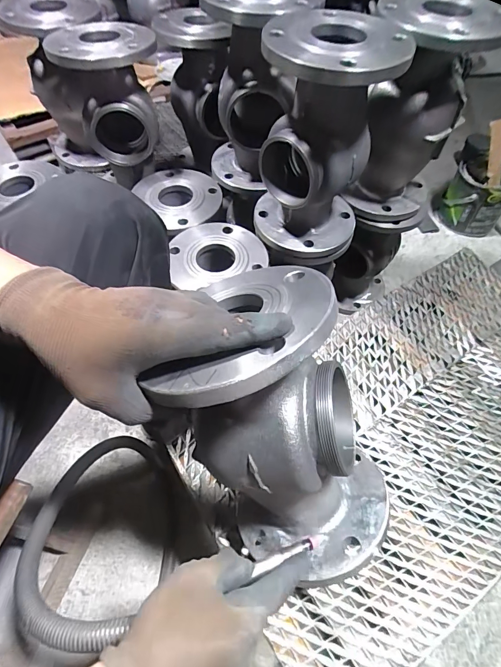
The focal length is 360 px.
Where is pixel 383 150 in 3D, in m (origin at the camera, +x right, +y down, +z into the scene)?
(0.214, -0.295, 0.582)

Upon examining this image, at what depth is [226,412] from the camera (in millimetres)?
304

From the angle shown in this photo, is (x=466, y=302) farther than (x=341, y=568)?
Yes

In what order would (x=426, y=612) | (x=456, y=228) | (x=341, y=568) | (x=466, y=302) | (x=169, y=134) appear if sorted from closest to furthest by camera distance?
(x=341, y=568)
(x=426, y=612)
(x=466, y=302)
(x=169, y=134)
(x=456, y=228)

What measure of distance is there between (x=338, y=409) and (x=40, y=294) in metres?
0.280

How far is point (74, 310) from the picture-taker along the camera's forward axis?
0.243 meters

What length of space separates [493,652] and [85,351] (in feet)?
2.472

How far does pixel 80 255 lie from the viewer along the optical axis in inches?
14.10

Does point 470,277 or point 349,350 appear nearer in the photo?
point 349,350

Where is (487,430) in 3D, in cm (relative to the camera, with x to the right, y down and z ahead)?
(35.8, 14.6, 55.0)

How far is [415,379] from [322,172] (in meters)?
0.354

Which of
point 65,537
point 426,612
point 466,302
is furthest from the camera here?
point 466,302

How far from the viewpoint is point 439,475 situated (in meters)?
0.515

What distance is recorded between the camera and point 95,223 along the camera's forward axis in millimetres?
332

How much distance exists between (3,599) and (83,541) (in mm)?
136

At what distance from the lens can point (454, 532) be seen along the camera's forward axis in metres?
0.476

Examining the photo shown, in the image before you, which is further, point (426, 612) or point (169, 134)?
point (169, 134)

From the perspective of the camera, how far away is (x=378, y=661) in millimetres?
402

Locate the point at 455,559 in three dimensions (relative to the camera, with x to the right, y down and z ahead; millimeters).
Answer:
(257, 284, 458)

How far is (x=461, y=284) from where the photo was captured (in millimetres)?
706

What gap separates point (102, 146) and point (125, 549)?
730mm

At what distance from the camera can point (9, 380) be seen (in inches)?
15.12

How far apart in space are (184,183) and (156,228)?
355 millimetres
